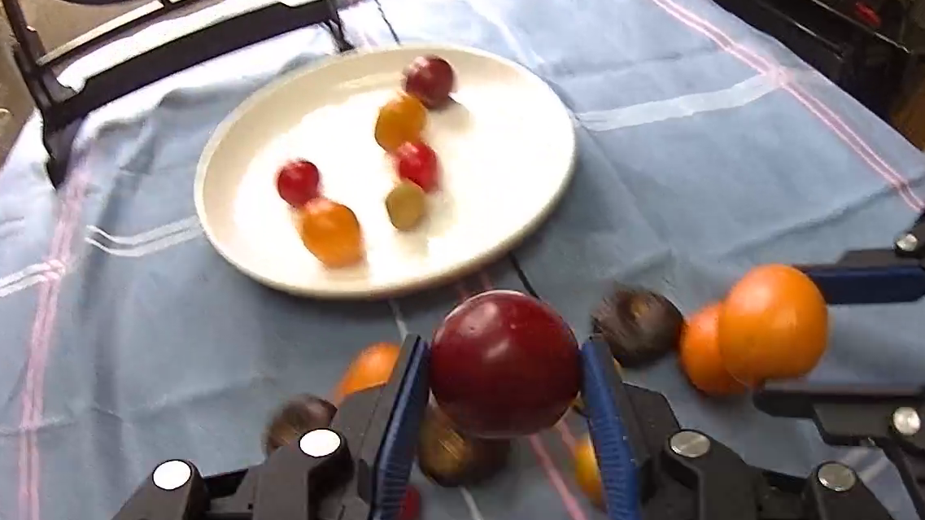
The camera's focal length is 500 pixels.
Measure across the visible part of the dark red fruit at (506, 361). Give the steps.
Real size ~ 3.6 cm
Opposite edges: (506, 290), (506, 439)
Size in the image = 439 - 290 = 149 px
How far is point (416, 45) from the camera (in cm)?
40.1
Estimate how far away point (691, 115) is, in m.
0.386
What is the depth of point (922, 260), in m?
0.117
